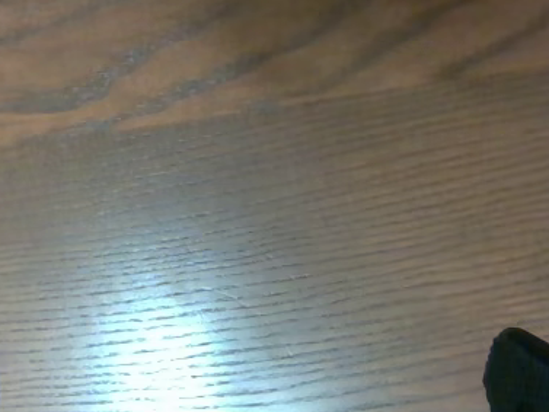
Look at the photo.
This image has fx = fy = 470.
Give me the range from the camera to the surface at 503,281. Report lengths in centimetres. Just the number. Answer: 21.8
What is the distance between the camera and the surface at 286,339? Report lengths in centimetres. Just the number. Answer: 22.5
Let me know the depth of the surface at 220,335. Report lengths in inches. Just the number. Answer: 8.9
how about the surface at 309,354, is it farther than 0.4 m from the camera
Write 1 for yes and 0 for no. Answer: 0
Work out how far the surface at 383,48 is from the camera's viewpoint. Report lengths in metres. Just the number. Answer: 0.203
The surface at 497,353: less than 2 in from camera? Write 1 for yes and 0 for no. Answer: 0
